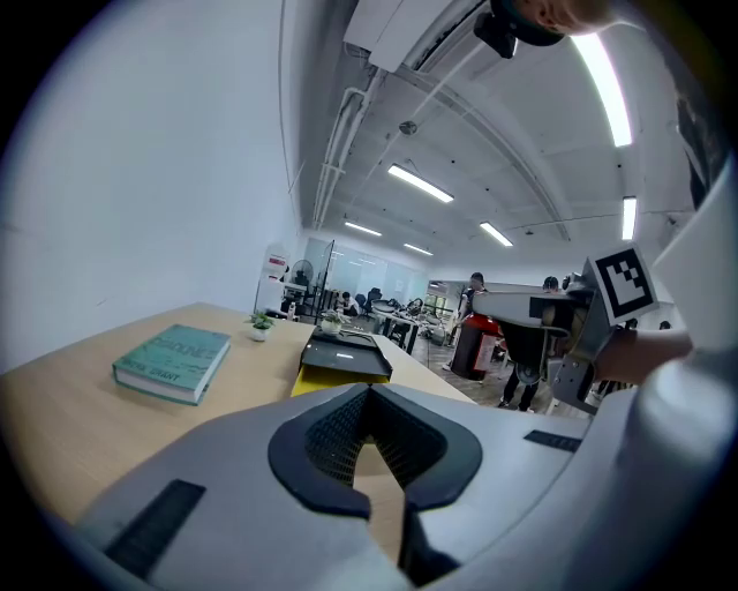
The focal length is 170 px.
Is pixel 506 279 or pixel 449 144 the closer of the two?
pixel 449 144

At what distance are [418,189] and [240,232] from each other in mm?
4165

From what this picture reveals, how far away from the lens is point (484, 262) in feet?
16.10

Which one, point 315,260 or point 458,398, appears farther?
point 315,260

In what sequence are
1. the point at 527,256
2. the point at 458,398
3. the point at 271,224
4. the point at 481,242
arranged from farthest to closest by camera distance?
1. the point at 481,242
2. the point at 527,256
3. the point at 271,224
4. the point at 458,398

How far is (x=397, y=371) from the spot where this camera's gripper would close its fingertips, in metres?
0.51

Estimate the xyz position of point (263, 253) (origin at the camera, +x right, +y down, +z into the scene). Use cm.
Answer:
(-126.1, -48.2, 187.4)

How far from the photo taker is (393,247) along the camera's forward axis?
5.33m

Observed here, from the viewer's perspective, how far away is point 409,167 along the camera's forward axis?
3.21 meters

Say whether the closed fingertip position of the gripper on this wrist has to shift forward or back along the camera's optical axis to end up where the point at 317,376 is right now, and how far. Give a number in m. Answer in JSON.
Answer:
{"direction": "forward", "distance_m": 0.278}

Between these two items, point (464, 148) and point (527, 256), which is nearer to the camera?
point (464, 148)

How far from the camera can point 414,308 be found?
233.4 cm

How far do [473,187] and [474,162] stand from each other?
0.77 meters

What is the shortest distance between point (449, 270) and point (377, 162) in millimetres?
4019

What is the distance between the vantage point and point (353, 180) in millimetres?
4211

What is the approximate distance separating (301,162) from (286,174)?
0.79 metres

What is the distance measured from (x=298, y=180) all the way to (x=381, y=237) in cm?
319.8

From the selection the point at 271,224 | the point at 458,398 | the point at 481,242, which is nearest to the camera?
the point at 458,398

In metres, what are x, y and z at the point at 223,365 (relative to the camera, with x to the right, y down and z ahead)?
(-0.333, 0.164, 0.313)

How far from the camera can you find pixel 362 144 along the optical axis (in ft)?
9.42

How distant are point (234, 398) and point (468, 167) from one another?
4179 millimetres

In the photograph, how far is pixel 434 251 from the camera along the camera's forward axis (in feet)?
17.92

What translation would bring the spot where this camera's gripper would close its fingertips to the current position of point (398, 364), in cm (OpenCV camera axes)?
(10.4, 21.5, 51.9)

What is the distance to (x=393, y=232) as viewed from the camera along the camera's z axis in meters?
5.35

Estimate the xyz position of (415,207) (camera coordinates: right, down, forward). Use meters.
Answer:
(1.368, -2.532, 4.707)

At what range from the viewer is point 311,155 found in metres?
2.86

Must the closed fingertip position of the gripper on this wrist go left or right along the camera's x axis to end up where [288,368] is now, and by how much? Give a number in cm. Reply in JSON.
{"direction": "left", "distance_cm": 21.3}
